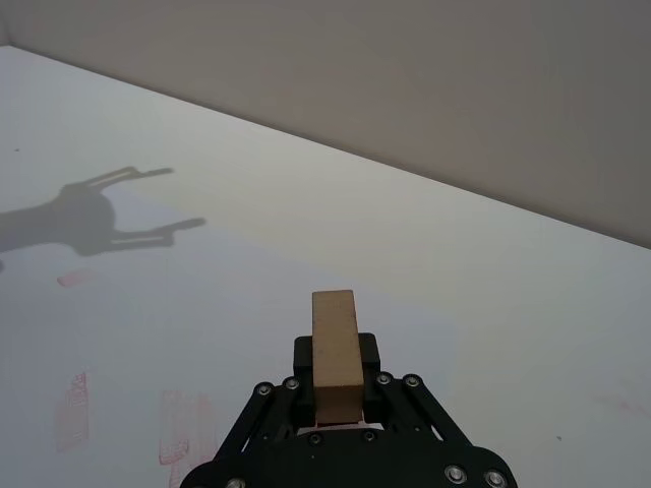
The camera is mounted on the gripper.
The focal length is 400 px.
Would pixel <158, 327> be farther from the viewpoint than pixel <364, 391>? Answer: yes
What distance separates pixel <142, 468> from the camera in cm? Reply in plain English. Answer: Around 17.0 centimeters.
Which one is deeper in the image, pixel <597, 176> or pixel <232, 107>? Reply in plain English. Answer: I think pixel <232, 107>.
